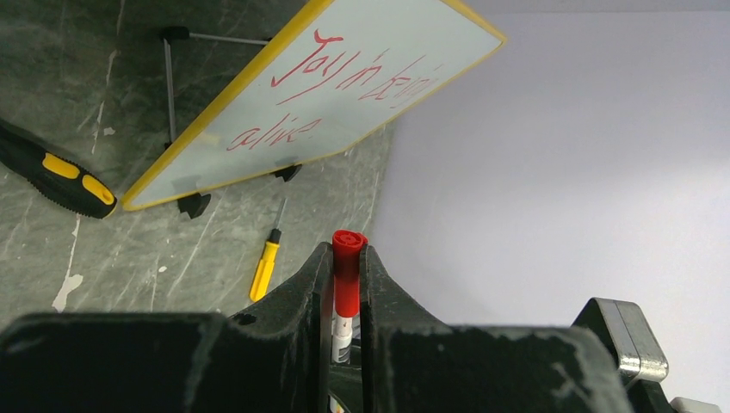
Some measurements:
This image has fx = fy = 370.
<question>Estimate the extra distance from the camera to the surface at [694, 265] compared with the surface at [319, 377].
A. 1.231 metres B. 0.563 metres C. 2.687 metres</question>
<answer>B.</answer>
<question>how far apart the red marker cap located at [349, 271] and the surface at [319, 377]
A. 0.056 metres B. 0.093 metres C. 0.154 metres</question>
<answer>A.</answer>
<question>How far from the camera would you say the red marker cap located at [349, 271] is?
A. 1.183 metres B. 0.276 metres C. 0.133 metres D. 0.571 metres</question>
<answer>C.</answer>
<question>How far does the camera sit from the surface at [172, 241]?
A. 0.132 metres B. 0.628 metres C. 0.222 metres D. 0.374 metres</question>
<answer>D.</answer>
<question>Compute the norm of the vector from the surface at [130, 74] to the surface at [701, 70].
A. 0.880 metres B. 0.504 metres C. 0.289 metres</question>
<answer>A.</answer>
<question>How far does the surface at [130, 74] lie from the point of view of this shot?
A. 0.186 metres B. 0.303 metres</question>
<answer>B.</answer>
<question>Determine whether the surface at [553, 188] is positioned at a distance of less than 0.94 metres from the camera.
A. Yes B. No</question>
<answer>A.</answer>
<question>Report the depth value at the surface at [701, 70].
A. 0.463 metres B. 0.230 metres C. 0.656 metres D. 0.326 metres</question>
<answer>C.</answer>
